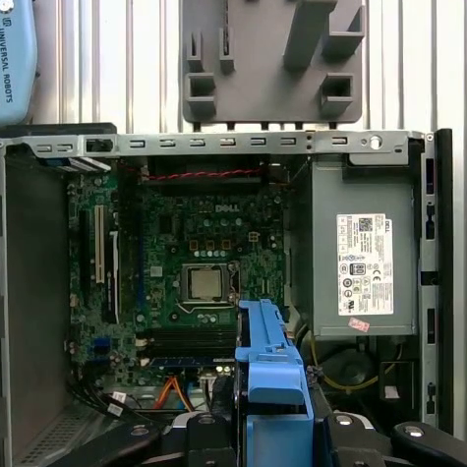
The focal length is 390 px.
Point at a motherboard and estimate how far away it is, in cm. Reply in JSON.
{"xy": [166, 260], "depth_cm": 43.9}
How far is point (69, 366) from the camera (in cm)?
43.4
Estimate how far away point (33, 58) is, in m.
0.415
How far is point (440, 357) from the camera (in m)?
0.288
